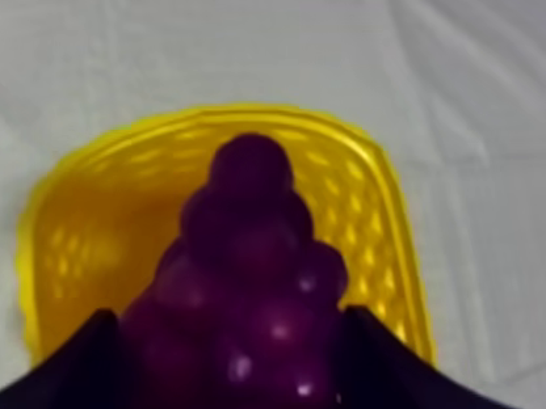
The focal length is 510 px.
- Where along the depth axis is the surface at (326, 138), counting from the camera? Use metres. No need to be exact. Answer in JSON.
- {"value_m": 0.25}
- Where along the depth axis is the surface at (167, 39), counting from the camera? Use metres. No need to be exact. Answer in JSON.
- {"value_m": 0.34}
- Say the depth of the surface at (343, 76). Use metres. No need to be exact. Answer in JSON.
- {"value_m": 0.36}
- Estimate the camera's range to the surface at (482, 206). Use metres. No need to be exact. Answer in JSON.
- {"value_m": 0.37}
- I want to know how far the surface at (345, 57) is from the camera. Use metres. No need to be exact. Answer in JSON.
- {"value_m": 0.37}
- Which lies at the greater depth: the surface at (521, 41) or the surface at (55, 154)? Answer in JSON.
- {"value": "surface at (521, 41)"}
